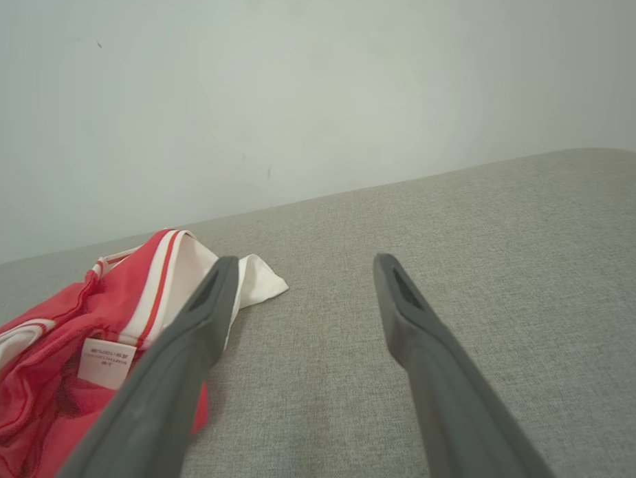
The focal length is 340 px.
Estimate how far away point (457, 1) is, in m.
0.437
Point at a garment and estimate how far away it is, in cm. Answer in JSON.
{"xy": [4, 418], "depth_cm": 18.0}
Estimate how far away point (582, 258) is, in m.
0.230
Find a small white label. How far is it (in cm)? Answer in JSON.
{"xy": [108, 356], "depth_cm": 20.9}
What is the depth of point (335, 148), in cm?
54.6
